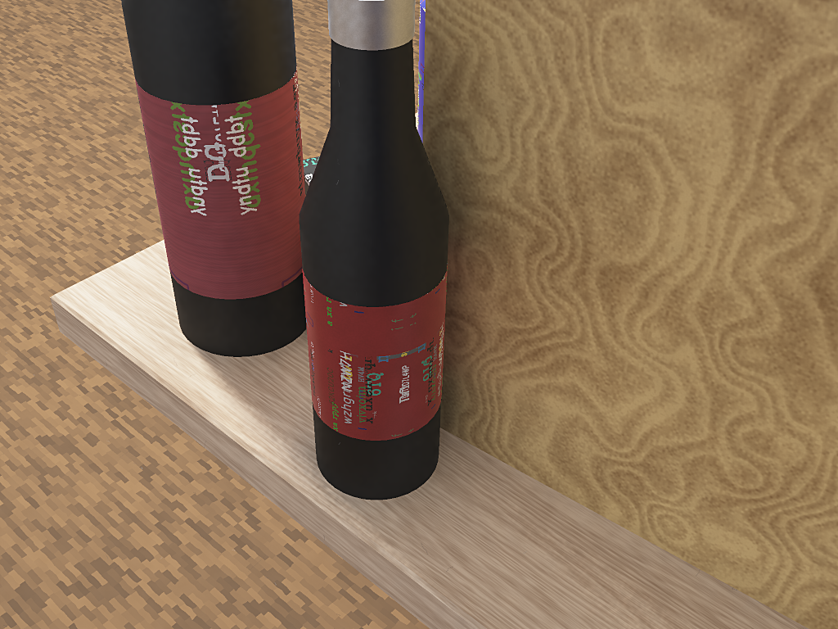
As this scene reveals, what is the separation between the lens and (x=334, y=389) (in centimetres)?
41.1

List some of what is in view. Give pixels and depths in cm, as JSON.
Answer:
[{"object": "bottle", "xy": [375, 264], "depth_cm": 36.3}]

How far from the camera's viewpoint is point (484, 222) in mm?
395

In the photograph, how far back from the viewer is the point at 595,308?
382mm

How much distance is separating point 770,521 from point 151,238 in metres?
1.656

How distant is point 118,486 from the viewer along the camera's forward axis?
1.396m

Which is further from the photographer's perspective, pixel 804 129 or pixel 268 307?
pixel 268 307

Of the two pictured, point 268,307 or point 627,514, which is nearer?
point 627,514

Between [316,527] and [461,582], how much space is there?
8.3 cm

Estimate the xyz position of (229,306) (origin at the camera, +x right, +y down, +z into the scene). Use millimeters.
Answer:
(-99, -4, 502)

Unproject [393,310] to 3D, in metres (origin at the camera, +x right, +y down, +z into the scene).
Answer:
(-0.010, -0.001, 0.378)

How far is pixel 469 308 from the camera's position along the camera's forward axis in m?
0.427

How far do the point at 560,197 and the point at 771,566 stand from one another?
17.6 cm

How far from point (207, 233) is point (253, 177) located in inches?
1.52

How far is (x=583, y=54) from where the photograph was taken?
32.7cm

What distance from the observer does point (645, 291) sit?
362mm

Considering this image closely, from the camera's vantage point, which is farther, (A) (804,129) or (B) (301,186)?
(B) (301,186)

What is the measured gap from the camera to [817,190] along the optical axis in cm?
30.1
